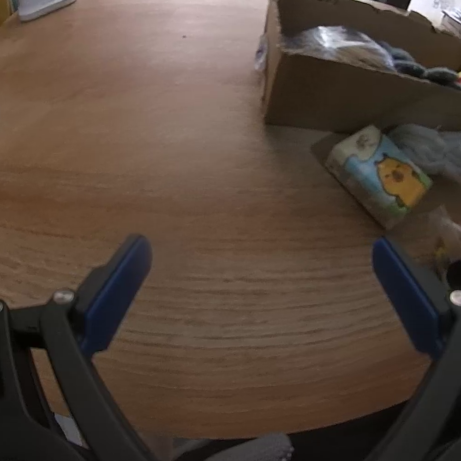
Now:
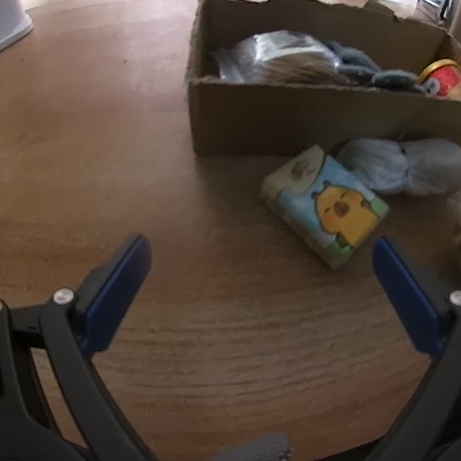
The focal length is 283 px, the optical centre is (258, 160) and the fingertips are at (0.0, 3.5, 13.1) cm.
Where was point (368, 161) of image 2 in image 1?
[416, 141]
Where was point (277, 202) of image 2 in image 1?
[344, 167]
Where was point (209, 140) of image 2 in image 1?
[281, 110]
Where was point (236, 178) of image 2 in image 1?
[303, 147]
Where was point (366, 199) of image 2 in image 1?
[415, 172]
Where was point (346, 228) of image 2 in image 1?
[402, 192]
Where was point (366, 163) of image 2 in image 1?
[414, 143]
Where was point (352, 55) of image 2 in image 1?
[401, 54]
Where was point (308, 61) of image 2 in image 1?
[365, 54]
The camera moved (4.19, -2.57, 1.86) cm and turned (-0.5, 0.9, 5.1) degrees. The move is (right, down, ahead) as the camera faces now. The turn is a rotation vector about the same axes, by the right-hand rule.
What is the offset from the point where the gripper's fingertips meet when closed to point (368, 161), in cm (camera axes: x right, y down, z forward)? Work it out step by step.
Match in image 1: (416, 141)
Lens distortion: too large to triangulate
Depth ≈ 16.4 cm
Right of the camera ≈ 6.7 cm
Down from the camera ≈ 0.0 cm
From the fingertips = (right, down, depth) − fingertips = (6.7, 0.0, 16.4) − (0.0, 3.5, 13.1) = (6.7, -3.5, 3.3) cm
If I closed now, would that point be between the fingertips? no
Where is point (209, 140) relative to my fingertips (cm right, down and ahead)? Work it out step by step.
Match in image 1: (281, 110)
Lens distortion: small
Corrected for the turn = (281, 110) rotated by (0.5, -0.9, -5.1) degrees = (272, 106)
Disparity in x = 272 − 209 = 63 px
Pixels from centre = 272 − 258 = 14 px
Depth = (focal length × move right − pixels from centre × move ahead) / disparity = (283 × 4.19 − 14 × 1.86) / 63 = (1185.77 − 26.04) / 63 = 1159.73 / 63 = 18.4 cm
Right of the camera = (x − centre x) × depth / focal length = (209 − 258) × 18.4 / 283 = -3.2 cm
Down from the camera = (y − centre y) × depth / focal length = (140 − 160) × 18.4 / 283 = -1.3 cm
From the fingertips = (right, down, depth) − fingertips = (-3.2, -1.3, 18.4) − (0.0, 3.5, 13.1) = (-3.2, -4.8, 5.3) cm
If I closed now, would that point be between the fingertips? no
